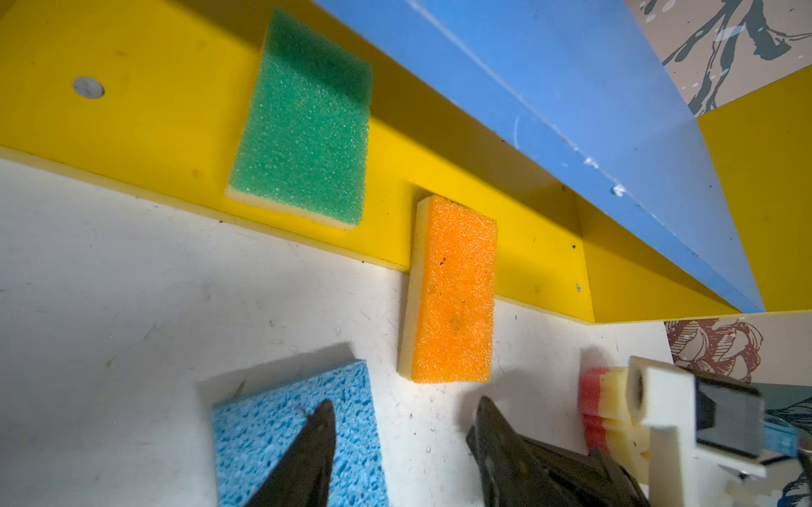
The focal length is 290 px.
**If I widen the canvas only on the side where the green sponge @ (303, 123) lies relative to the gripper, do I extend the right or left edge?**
Left

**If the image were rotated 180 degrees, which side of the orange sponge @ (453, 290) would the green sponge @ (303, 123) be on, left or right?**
Right

